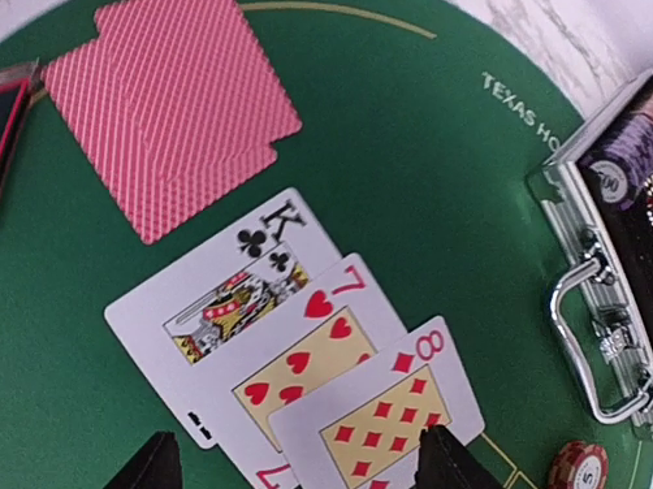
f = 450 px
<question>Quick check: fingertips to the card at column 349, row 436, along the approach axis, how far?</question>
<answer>5.1 cm</answer>
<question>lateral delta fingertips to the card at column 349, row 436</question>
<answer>2.0 cm to the right</answer>
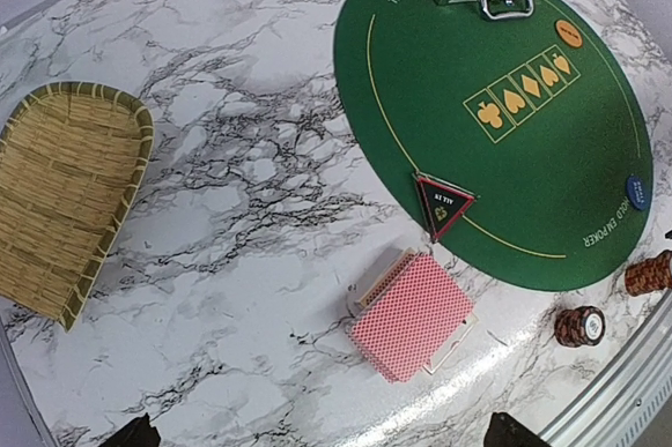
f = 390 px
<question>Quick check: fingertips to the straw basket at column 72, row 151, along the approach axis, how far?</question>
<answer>25.7 cm</answer>
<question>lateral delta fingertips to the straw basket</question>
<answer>23.3 cm to the left</answer>
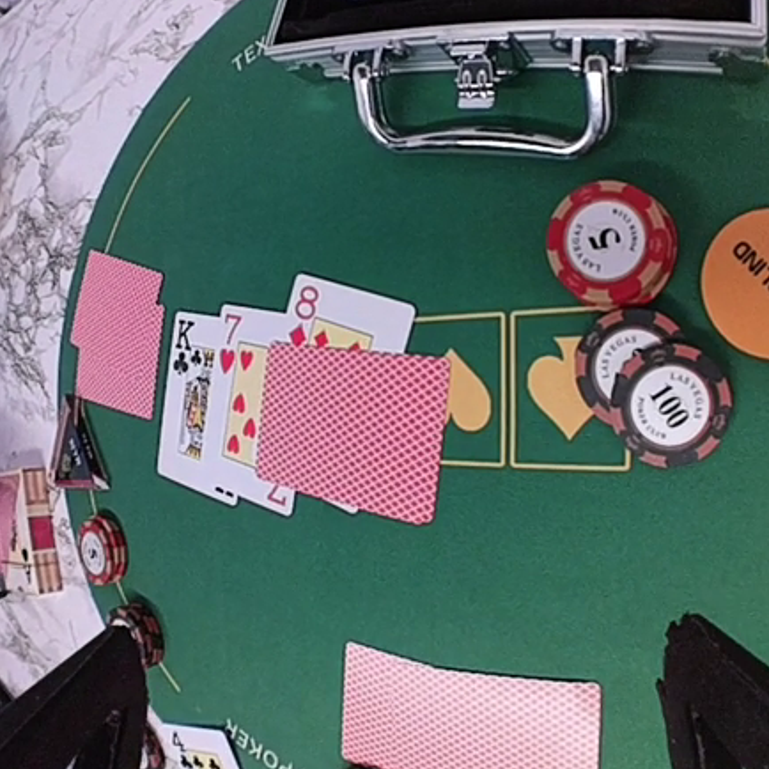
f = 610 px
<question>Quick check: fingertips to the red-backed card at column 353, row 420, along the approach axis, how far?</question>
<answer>15.1 cm</answer>
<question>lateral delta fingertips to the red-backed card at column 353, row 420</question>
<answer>2.0 cm to the left</answer>
